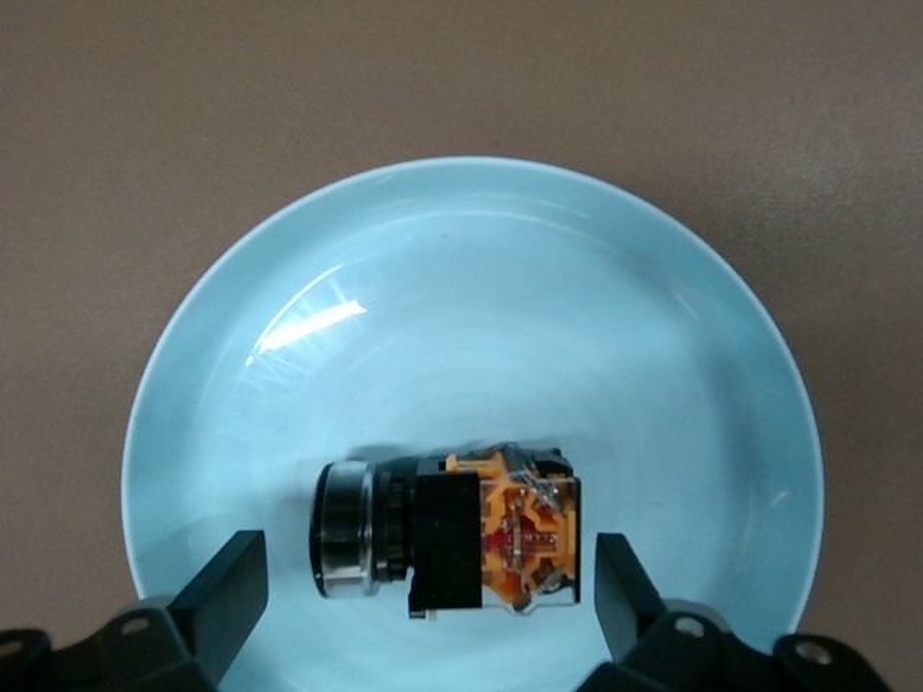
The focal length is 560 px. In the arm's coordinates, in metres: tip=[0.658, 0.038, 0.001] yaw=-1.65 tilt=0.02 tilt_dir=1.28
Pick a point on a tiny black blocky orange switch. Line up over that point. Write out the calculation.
Tiny black blocky orange switch: pixel (453, 538)
Where the gripper would land: (431, 563)
Error right in the image ≈ 0.009 m
Error up in the image ≈ 0.019 m
Image right, in the arm's axes = (cos(yaw), sin(yaw)) = (cos(-1.65), sin(-1.65)) = (-0.079, -0.997)
Image up, in the arm's axes = (-sin(yaw), cos(yaw)) = (0.997, -0.079)
Move = error right × image right + error up × image up = 0.009 × (-0.079, -0.997) + 0.019 × (0.997, -0.079) = (0.018, -0.010) m
New position = tip + move = (0.658, 0.038) + (0.018, -0.010) = (0.676, 0.028) m
Distance to move = √(0.018² + (-0.010)²) = 0.021 m
Lined up to begin with (within 0.02 m)? 0.021 ≥ 0.02, so no
